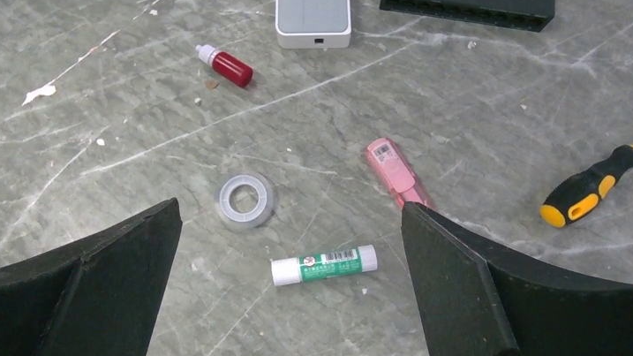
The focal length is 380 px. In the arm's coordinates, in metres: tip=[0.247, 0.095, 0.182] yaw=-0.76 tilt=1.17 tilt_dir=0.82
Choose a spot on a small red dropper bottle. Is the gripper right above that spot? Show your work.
Small red dropper bottle: pixel (229, 67)
Where the gripper would land: (303, 249)
Gap right in the image ≈ -0.067 m
Gap up in the image ≈ 0.157 m
Image right, in the arm's axes = (cos(yaw), sin(yaw)) = (cos(-0.76), sin(-0.76)) = (0.725, -0.689)
Image up, in the arm's axes = (-sin(yaw), cos(yaw)) = (0.689, 0.725)
Move = gap right × image right + gap up × image up = -0.067 × (0.725, -0.689) + 0.157 × (0.689, 0.725) = (0.060, 0.160) m
Goal = tip + move = (0.247, 0.095) + (0.060, 0.160) = (0.307, 0.255) m
Length of the move = √(0.060² + 0.160²) = 0.171 m
Lined up (within 0.02 m)? 0.171 ≥ 0.02, so no
